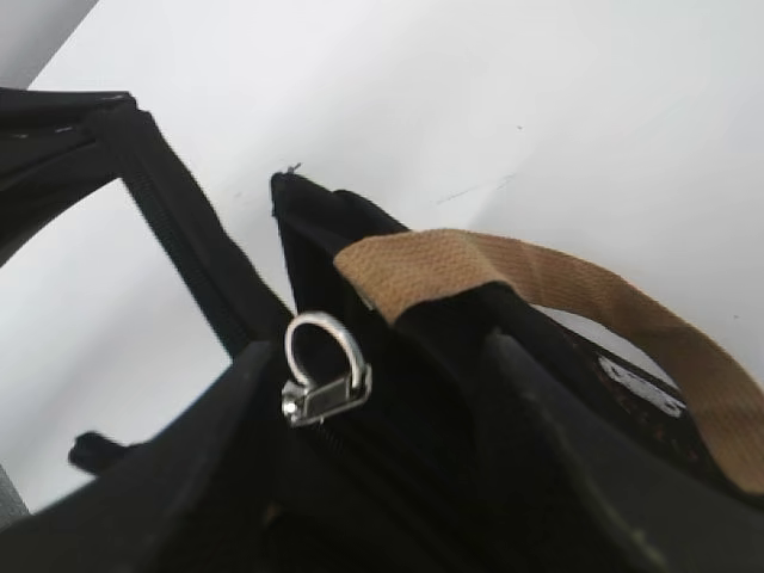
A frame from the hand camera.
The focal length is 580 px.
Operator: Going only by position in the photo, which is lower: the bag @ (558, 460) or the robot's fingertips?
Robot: the bag @ (558, 460)
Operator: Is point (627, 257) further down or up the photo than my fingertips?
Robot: up
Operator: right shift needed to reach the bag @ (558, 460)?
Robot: yep
